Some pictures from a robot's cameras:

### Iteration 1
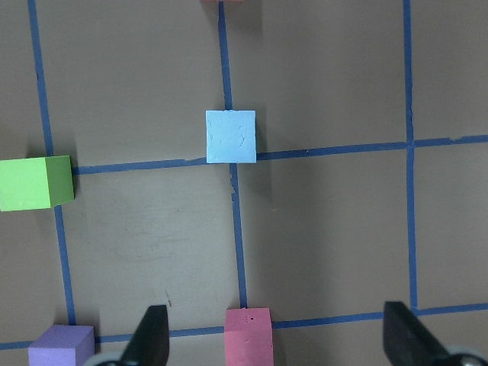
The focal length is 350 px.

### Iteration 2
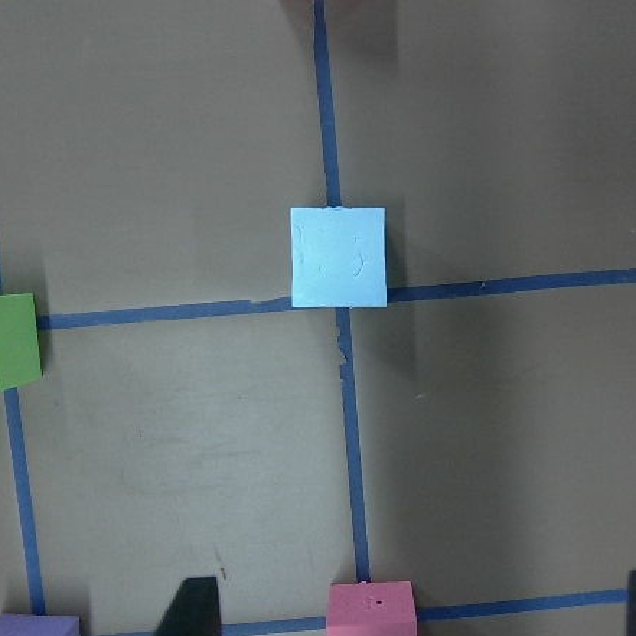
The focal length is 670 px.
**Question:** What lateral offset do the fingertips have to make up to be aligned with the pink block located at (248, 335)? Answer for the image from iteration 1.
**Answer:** 11 millimeters left.

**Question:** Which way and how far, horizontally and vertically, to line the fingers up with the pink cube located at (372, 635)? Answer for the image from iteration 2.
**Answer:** 11 millimeters left, 160 millimeters down.

